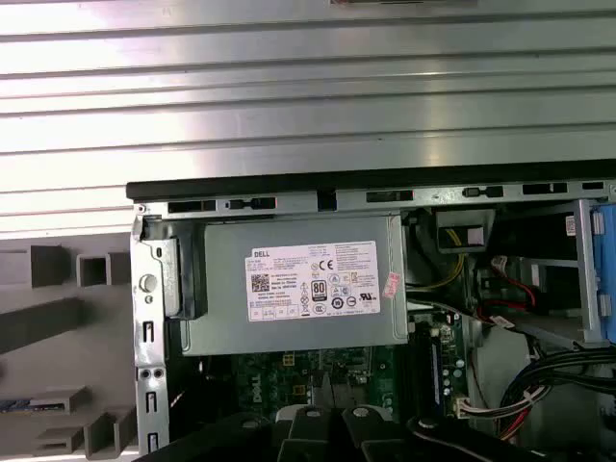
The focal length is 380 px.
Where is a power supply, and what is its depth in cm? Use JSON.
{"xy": [297, 290], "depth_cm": 22.3}
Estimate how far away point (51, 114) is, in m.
0.382
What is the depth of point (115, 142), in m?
0.382
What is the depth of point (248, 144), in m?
0.385
